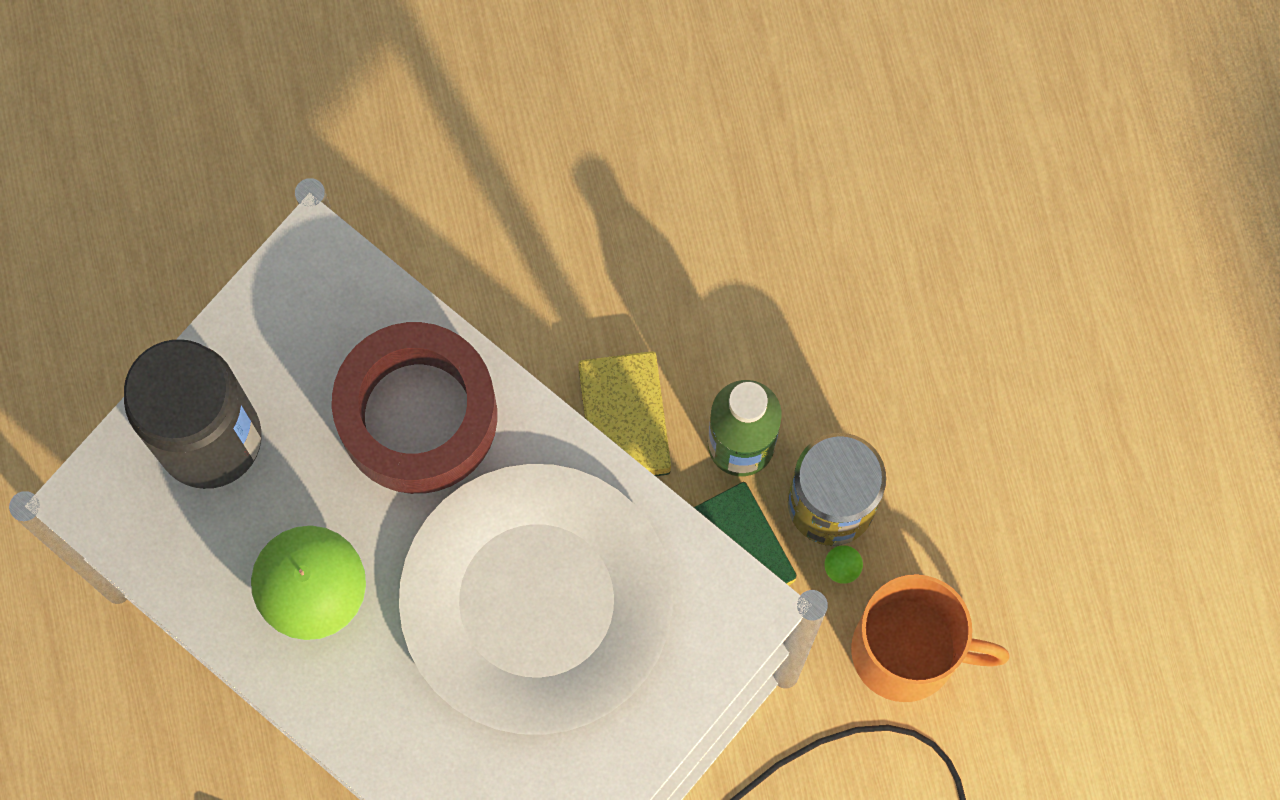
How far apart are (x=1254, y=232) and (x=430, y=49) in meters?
0.732

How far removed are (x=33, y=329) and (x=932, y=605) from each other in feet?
2.617

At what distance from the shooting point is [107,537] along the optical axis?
6.401ft

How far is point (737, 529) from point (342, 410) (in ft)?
1.580

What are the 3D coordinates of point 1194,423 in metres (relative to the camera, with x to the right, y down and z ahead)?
(0.470, 0.020, 2.342)

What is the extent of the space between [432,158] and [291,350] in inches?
17.89

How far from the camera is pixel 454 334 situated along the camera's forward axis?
193.6 centimetres

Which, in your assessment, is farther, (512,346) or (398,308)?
(512,346)

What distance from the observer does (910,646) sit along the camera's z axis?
90.29 inches

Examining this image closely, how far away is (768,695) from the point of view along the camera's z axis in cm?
228.3

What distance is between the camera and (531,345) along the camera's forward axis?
2.358m

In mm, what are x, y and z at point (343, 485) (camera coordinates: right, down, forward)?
(-210, 61, 1960)

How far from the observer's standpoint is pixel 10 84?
2.412 m

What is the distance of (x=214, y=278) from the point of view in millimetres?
2371

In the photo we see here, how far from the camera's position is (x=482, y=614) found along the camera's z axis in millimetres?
1934

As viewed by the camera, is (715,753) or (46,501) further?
(715,753)

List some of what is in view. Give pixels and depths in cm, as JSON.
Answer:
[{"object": "bottle", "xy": [744, 427], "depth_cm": 220.5}]
